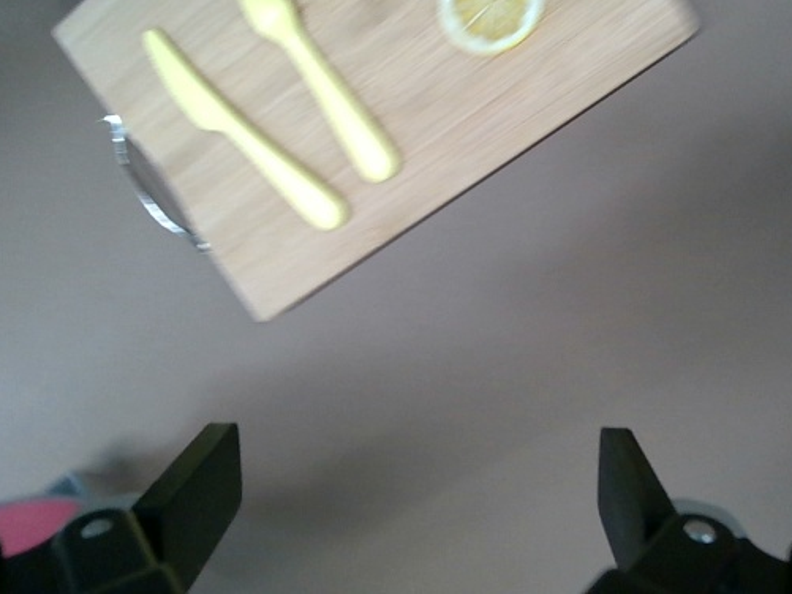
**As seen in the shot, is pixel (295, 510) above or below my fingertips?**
below

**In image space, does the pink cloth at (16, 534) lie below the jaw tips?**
yes

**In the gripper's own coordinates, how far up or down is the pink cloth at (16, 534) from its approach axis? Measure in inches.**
down: 6.4 inches

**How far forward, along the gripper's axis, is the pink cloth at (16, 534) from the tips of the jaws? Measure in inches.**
roughly 7.9 inches

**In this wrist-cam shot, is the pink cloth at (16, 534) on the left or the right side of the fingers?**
left

